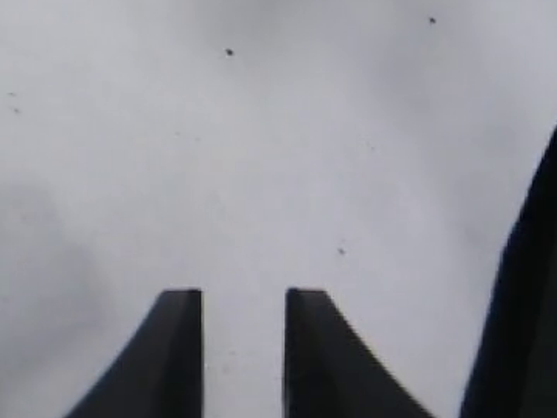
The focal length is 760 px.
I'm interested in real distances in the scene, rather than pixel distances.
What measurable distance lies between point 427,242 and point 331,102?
0.06 meters

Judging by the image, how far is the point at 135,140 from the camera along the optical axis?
0.20 metres

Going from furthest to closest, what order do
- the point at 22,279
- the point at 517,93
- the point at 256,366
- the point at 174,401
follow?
1. the point at 517,93
2. the point at 256,366
3. the point at 22,279
4. the point at 174,401

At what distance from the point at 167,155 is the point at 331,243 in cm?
5.8

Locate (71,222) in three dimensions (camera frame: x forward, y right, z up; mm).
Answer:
(186, -51, -3)

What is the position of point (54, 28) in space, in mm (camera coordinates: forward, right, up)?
(192, -58, 47)

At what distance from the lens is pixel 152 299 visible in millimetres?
195

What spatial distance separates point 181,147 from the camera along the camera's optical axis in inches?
8.16

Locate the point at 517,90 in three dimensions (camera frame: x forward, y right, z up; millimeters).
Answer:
(297, 92, 46)

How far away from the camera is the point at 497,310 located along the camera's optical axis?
0.26 m

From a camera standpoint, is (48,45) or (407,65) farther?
(407,65)

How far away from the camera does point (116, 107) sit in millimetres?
198

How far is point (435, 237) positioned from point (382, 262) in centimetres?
2.6

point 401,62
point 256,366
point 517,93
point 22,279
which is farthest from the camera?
point 517,93

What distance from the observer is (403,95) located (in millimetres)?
260

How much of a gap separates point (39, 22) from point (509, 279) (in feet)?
0.58

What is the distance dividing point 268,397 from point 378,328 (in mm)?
43

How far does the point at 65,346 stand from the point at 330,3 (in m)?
0.14

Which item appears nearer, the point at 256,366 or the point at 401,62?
the point at 256,366

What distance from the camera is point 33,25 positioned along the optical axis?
18.9 cm

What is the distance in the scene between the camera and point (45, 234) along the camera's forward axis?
0.598 ft

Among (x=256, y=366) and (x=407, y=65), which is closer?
(x=256, y=366)

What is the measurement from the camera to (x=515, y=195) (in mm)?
283
